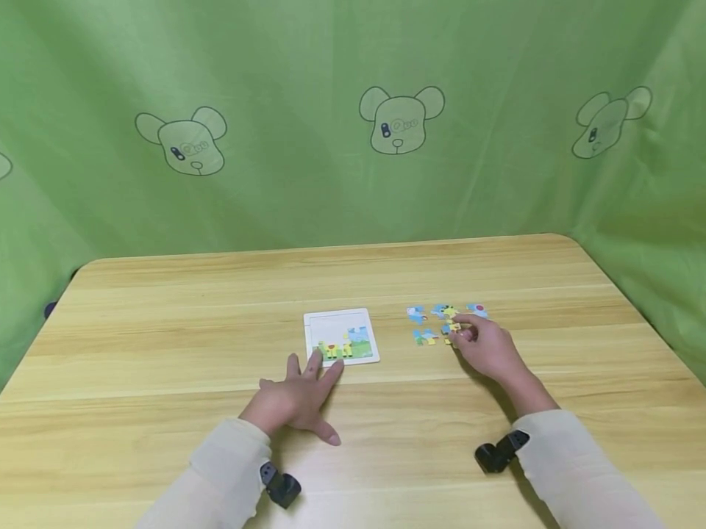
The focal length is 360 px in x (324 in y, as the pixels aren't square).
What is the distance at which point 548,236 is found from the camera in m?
0.761

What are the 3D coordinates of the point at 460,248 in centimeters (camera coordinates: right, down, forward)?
(21.4, -3.6, 73.5)

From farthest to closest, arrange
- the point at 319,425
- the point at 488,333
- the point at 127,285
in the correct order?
the point at 127,285
the point at 488,333
the point at 319,425

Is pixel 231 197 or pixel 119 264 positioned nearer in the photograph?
pixel 231 197

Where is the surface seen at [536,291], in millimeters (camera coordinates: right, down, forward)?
(318, 53, 652)

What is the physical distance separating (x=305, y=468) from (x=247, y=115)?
20.68 inches

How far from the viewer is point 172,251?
70.0 cm

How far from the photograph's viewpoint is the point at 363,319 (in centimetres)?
60.0

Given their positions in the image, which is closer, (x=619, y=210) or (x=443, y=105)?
(x=443, y=105)

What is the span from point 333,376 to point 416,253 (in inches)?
12.98

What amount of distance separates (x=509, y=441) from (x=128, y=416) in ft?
1.606

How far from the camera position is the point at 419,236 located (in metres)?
0.747

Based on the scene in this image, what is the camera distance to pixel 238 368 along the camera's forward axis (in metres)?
0.527

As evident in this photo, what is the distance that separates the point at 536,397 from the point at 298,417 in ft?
0.900

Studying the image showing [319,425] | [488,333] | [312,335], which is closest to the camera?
[319,425]

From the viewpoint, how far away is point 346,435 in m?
0.466

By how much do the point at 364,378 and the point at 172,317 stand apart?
0.348 meters

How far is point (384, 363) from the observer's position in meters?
0.544

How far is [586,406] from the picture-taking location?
0.510m

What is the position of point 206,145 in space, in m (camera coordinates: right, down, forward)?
(-0.218, -0.197, 0.510)

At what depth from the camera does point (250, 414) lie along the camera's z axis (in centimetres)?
37.6

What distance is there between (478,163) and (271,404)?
532mm

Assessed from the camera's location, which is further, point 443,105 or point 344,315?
point 344,315
